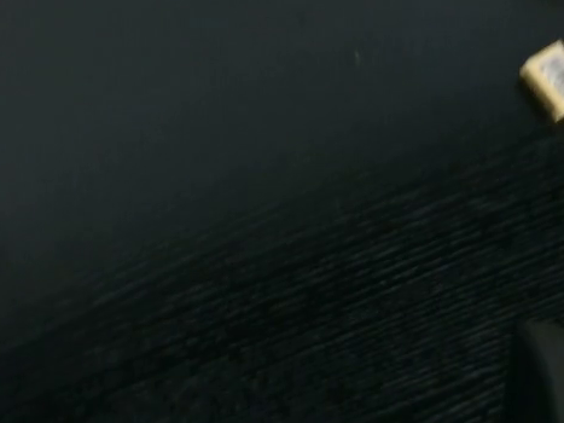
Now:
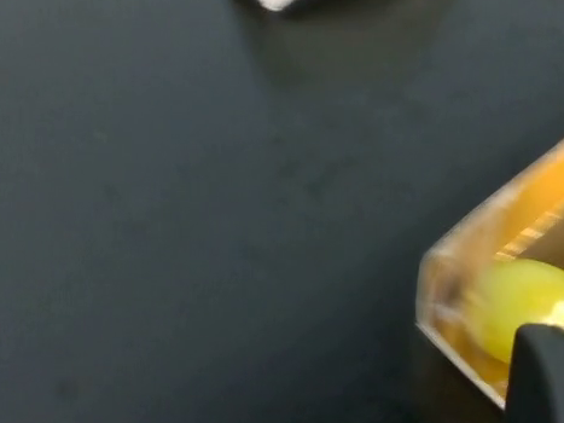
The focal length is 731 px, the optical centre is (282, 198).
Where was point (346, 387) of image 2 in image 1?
out of view
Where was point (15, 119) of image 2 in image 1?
[295, 78]
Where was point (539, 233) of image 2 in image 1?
out of view
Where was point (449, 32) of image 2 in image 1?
out of view
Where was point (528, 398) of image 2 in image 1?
on the gripper
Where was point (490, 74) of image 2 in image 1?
out of view
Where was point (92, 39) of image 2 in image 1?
out of view
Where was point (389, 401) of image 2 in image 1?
out of view
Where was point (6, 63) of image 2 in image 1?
[293, 2]
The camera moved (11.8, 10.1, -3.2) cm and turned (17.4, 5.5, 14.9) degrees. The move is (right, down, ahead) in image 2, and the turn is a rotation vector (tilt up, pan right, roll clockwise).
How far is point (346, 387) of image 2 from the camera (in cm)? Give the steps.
Same point in image 1: out of view, so can't triangulate
Depth ≈ 32.2 cm
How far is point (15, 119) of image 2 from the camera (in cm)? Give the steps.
Same point in image 1: (295, 78)
Lens distortion: small
With the camera's turn undone = (295, 78) rotated by (-17.4, -5.5, -14.9) degrees = (223, 309)
Parallax in x = 223 - 15 = 208 px
Pixels from centre = 223 - 282 = -59 px
Depth = (focal length * move right - pixels from centre * move ahead) / parallax = (731 * 11.8 - (-59) * (-3.2)) / 208 = (8625.8 - 188.8) / 208 = 8437 / 208 = 40.6 cm
